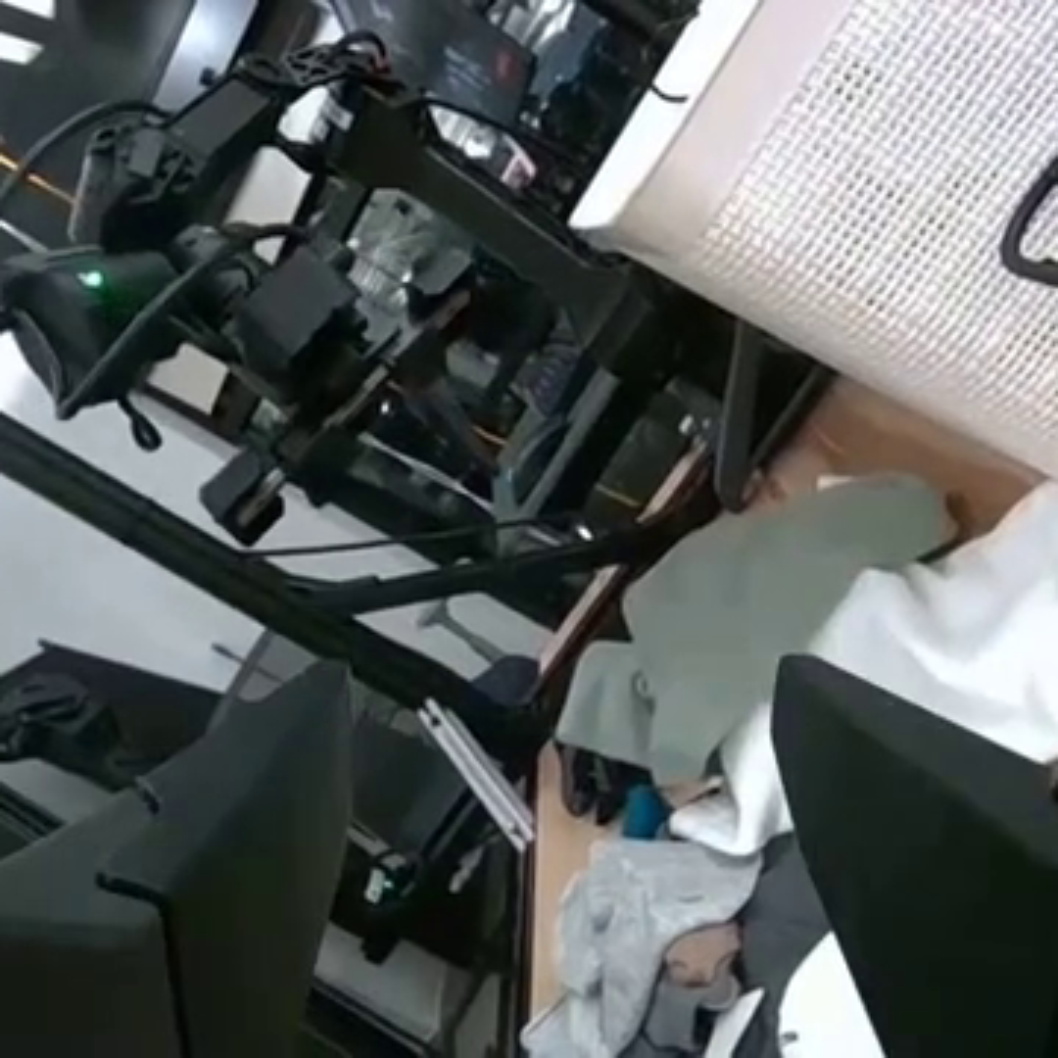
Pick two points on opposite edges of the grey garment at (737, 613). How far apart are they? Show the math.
True size ≈ 17.3 cm
Edge pixels: (649, 696), (884, 478)
Size in pixels = √((884 − 649)² + (696 − 478)²) = 321 px
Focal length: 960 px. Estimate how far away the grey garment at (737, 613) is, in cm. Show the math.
Depth = focal length × true size / size in pixels = 960 × 17.3 / 321 = 51.7 cm
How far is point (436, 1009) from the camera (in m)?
2.94
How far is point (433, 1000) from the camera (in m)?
2.95
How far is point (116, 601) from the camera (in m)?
3.54
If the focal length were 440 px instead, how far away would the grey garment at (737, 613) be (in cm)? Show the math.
Depth = focal length × true size / size in pixels = 440 × 17.3 / 321 = 23.7 cm
